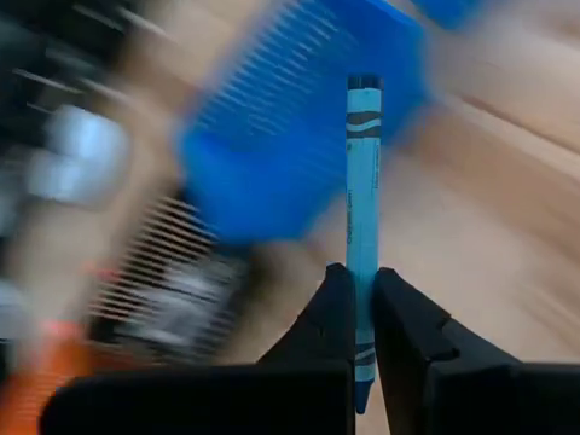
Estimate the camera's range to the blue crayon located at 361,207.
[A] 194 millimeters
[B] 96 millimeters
B
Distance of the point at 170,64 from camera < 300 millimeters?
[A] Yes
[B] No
B
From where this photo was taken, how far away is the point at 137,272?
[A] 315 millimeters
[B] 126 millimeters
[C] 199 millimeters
A
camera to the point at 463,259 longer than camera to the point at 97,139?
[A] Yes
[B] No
B
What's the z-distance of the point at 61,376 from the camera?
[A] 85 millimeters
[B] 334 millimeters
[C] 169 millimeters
B
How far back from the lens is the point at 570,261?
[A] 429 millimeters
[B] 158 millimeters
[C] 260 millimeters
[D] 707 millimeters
B
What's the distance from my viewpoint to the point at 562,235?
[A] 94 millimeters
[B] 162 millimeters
B
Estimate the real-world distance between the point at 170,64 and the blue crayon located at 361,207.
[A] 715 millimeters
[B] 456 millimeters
B
